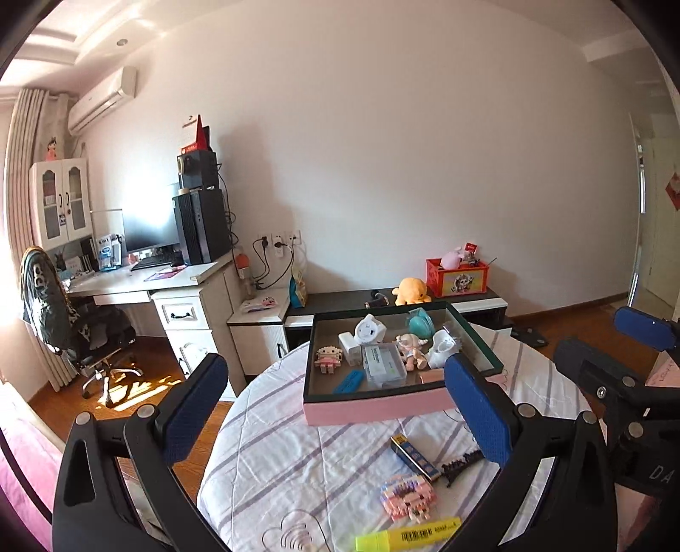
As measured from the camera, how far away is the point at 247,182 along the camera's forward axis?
4.531 feet

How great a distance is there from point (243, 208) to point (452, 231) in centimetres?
124.2

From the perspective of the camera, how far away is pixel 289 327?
4.087ft

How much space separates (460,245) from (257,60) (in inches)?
67.52

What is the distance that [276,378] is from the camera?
415 mm

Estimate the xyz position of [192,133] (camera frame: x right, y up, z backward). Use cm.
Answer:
(-73.3, 75.4, -105.6)

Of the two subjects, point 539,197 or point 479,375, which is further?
point 539,197

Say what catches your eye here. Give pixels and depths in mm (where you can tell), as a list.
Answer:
- office chair [85, 336]
- white striped cloth [298, 446]: 278 mm
- white round gadget [369, 332]: 423 mm
- pink-sided box [374, 410]: 304 mm
- white desk [170, 289]: 1027 mm

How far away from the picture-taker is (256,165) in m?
1.352

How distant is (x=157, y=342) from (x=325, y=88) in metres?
2.252

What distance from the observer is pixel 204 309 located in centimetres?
104.8

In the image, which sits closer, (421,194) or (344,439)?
(344,439)

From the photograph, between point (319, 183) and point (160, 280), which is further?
point (319, 183)

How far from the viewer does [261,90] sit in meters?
1.211

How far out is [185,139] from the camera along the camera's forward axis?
106.9 cm

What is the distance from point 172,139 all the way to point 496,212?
214.1 cm

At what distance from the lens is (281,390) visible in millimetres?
383

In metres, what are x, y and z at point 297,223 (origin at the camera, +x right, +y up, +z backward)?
(-0.206, 0.314, -1.454)
